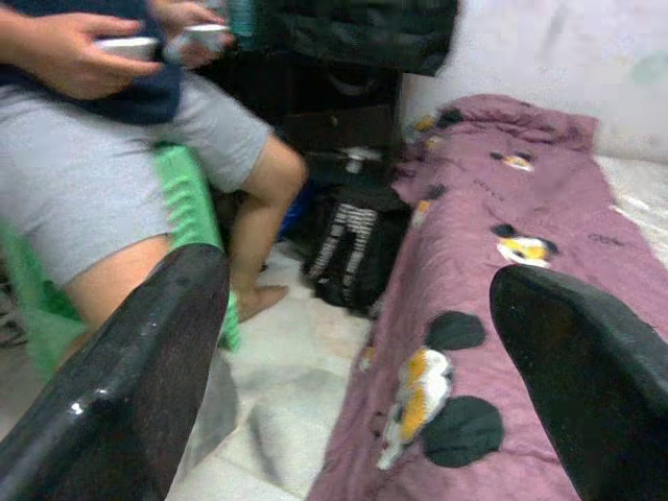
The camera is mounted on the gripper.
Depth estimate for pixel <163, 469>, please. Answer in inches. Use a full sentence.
The range from the camera to pixel <163, 469> is 2.8 in.
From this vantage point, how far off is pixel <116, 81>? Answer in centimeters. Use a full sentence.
The depth of pixel <116, 81> is 53.7 cm.
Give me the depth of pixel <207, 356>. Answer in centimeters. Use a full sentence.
From the viewpoint of this photo, pixel <207, 356> is 9.0 cm away.
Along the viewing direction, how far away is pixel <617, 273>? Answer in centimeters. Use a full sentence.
The camera sees pixel <617, 273> at a depth of 74.2 cm.
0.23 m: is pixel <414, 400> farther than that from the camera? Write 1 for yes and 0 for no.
1
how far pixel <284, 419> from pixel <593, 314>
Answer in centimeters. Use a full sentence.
The distance from pixel <284, 419> to pixel <593, 314> is 98.5 cm.
